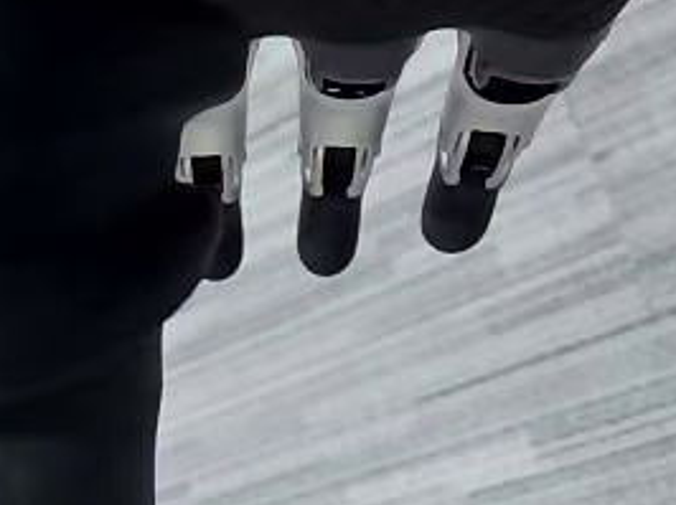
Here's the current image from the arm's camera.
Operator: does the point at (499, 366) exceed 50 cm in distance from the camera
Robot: Yes.
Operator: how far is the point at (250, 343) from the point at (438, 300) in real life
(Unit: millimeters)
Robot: 209
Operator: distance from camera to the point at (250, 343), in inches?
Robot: 32.9
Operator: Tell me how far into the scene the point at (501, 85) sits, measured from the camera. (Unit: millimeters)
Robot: 127
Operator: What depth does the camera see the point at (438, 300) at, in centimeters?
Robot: 77.0
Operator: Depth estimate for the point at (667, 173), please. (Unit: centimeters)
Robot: 75.0
